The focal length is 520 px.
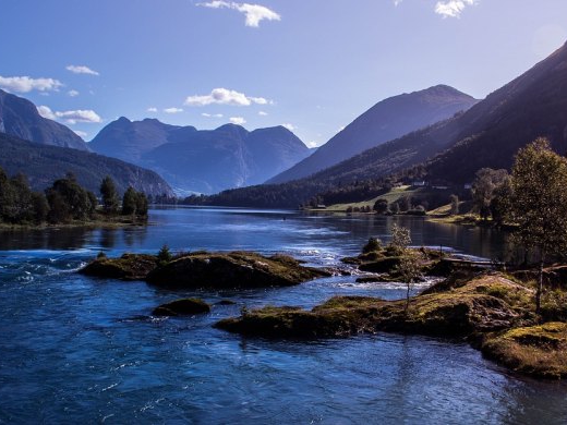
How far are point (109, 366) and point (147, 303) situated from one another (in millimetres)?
16411

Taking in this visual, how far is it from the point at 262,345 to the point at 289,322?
3.50 m

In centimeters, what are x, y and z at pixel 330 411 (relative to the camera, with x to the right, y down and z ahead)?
(201, 841, 2179)

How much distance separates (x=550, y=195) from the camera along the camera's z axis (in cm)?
3783

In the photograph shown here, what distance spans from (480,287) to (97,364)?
1141 inches

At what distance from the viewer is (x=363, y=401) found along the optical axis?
22901mm

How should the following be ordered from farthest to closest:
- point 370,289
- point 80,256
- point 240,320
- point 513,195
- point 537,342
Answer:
1. point 80,256
2. point 370,289
3. point 513,195
4. point 240,320
5. point 537,342

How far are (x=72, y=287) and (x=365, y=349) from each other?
31.9 m

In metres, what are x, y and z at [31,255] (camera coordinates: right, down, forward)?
(-37.63, 6.45, 78.41)

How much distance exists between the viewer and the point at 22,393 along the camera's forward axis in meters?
23.2

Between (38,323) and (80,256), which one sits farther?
(80,256)

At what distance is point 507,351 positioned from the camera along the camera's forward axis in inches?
1124

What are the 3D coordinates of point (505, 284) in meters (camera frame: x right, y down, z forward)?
(18.56, 6.07, 42.71)

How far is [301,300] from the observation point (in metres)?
45.2

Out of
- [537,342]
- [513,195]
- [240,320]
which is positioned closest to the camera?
[537,342]

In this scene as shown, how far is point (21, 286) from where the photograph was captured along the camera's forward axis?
166 feet

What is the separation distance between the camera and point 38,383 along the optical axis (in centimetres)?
2449

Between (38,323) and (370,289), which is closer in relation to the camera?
(38,323)

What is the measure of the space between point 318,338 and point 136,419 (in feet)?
48.0

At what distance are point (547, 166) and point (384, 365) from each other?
21.3m

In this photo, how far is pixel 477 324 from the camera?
1350 inches

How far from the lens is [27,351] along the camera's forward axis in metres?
29.3

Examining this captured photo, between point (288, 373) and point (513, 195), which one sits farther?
point (513, 195)
